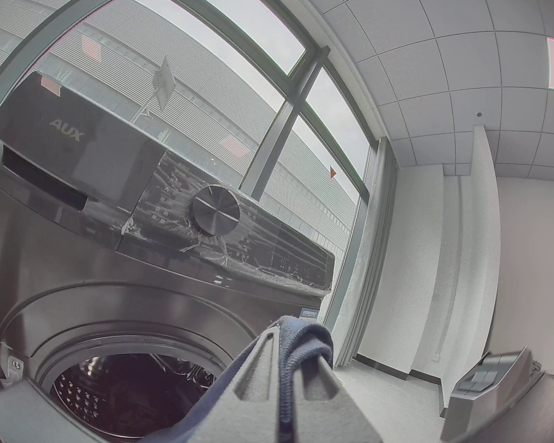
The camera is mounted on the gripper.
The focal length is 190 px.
Is the point at x=367, y=331 nearer to the point the photo was taken from than the point at x=255, y=162? Yes or no?

no

Is the point at x=344, y=321 nearer to the point the photo was taken from than the point at x=445, y=196? Yes or no?

yes

Is the point at x=448, y=269 nearer to the point the photo was taken from than the point at x=238, y=116? Yes or no?

no

Distance between the point at x=282, y=234 and the point at x=445, y=196 please

3.04 m

Based on this photo, what's the distance between the point at x=238, y=116 and the point at x=255, y=162?

0.32 m

Length of the straight line joining the point at x=448, y=269 and the point at x=367, y=331?

1.30 m

At what distance from the camera does the point at x=282, y=234 appear?

0.30 m

